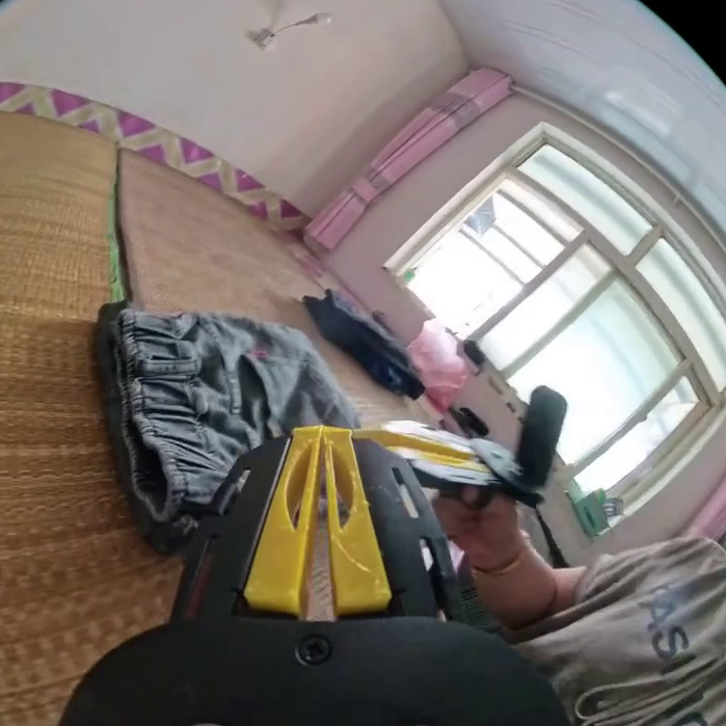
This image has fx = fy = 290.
Query: Camera distance of the spot at (164, 361)? I need it in cm. Roughly is fine.
Result: 25 cm
Query: Camera distance of the spot at (414, 399)? I need it in cm. Roughly is fine.
Result: 117 cm
Query: Camera distance of the spot at (464, 218)? I need it in cm. Roughly is fine.
Result: 216 cm
Query: Camera distance of the spot at (409, 327)? I need it in cm. Roughly is fine.
Result: 211 cm
Query: Camera distance of the spot at (177, 329)? I need it in cm. Roughly is fine.
Result: 29 cm
